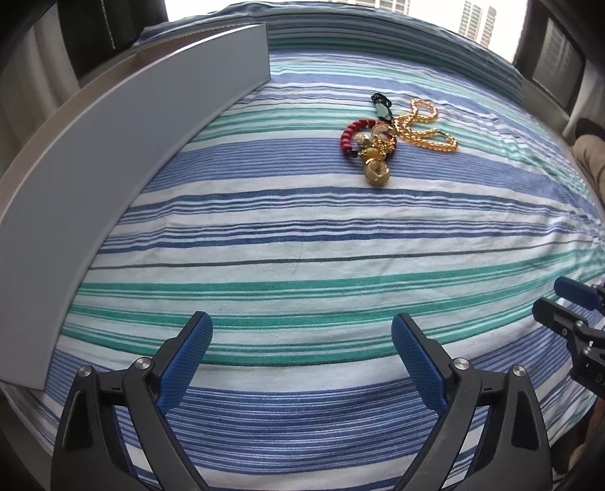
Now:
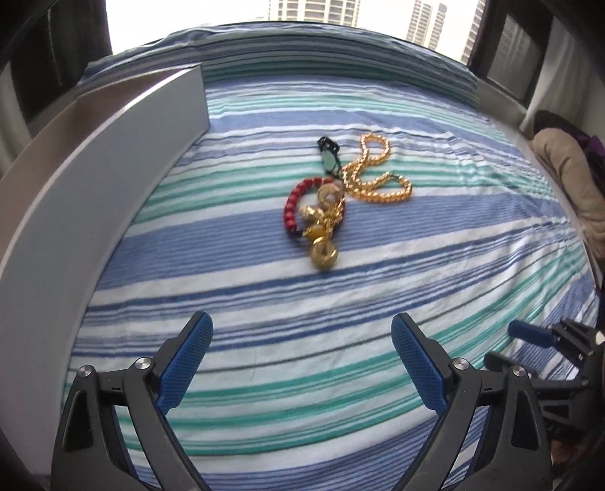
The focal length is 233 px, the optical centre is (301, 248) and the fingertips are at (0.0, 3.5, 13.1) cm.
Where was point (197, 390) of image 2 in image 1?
[230, 282]
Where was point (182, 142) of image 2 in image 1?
[243, 85]
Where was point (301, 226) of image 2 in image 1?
[356, 148]
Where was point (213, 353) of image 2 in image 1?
[257, 244]
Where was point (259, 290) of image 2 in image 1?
[312, 194]
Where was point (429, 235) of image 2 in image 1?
[473, 183]
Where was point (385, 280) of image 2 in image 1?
[433, 206]
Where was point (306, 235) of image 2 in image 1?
[361, 155]
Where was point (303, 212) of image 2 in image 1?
[359, 138]
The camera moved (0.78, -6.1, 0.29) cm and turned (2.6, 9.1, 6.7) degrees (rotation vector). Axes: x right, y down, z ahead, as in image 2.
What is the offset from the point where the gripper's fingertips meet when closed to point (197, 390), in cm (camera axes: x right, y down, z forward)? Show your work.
Match in image 1: (230, 282)
Lens distortion: too large to triangulate
Estimated depth ~ 12.0 cm
Right of the camera ~ -6.8 cm
Down from the camera ~ 9.2 cm
Offset = (right, down, depth) - fingertips = (-6.8, 9.2, 12.0) - (0.0, 3.5, 13.1) = (-6.8, 5.7, -1.1) cm
Between the fingers? no
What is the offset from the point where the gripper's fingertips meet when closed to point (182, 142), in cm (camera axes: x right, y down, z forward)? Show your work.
Match in image 1: (243, 85)
Lens distortion: too large to triangulate
Estimated depth ~ 22.7 cm
Right of the camera ~ -14.0 cm
Down from the camera ~ -12.5 cm
Offset = (right, down, depth) - fingertips = (-14.0, -12.5, 22.7) - (0.0, 3.5, 13.1) = (-14.0, -16.0, 9.6) cm
Between the fingers? no
